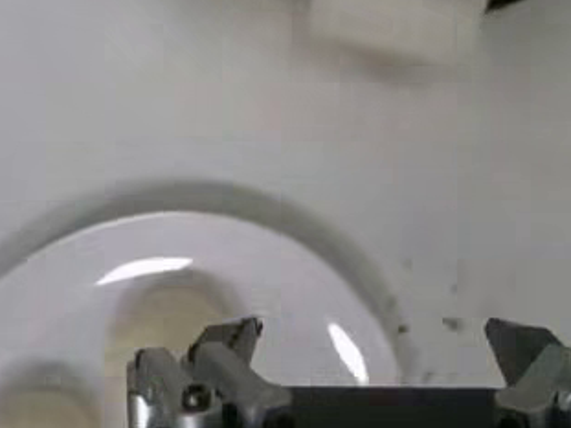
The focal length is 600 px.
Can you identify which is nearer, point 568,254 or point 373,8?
point 373,8

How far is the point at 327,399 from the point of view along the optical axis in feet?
0.526

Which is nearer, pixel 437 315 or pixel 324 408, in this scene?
pixel 324 408

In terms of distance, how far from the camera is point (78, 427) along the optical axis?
1.232 ft

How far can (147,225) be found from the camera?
1.319 ft

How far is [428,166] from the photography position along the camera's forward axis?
452mm

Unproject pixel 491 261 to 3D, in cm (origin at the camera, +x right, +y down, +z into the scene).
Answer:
(16.0, 3.7, 45.4)

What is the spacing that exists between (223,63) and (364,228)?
0.158 m

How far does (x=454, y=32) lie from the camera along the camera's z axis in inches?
9.85

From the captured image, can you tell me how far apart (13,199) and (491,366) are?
359 millimetres

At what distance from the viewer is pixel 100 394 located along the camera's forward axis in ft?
1.336

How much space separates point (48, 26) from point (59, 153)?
88 mm

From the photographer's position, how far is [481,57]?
0.463 meters

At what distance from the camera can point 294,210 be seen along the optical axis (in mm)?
437

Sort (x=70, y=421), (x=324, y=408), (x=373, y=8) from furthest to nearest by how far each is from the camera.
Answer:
(x=70, y=421)
(x=373, y=8)
(x=324, y=408)

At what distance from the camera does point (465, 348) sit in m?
0.448

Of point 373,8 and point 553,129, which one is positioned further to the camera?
point 553,129

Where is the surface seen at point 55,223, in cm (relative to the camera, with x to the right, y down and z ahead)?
(-15.0, 0.5, 41.6)

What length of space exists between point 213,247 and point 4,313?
13.2cm

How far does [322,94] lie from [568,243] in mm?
230

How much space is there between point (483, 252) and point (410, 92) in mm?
136

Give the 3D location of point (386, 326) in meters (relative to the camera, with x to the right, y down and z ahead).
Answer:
(0.075, 0.082, 0.441)

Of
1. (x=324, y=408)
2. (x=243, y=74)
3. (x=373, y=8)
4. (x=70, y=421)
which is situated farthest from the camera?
(x=243, y=74)
